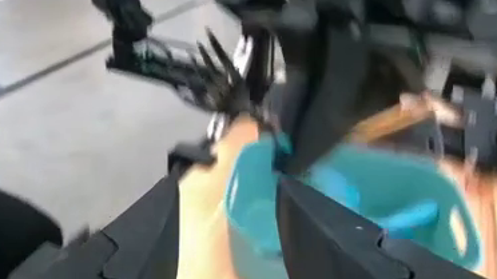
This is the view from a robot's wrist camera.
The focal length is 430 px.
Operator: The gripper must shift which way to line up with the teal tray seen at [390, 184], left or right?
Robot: right
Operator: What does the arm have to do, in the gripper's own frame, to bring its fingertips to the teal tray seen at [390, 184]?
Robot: right by 190 mm / down by 162 mm / forward by 292 mm
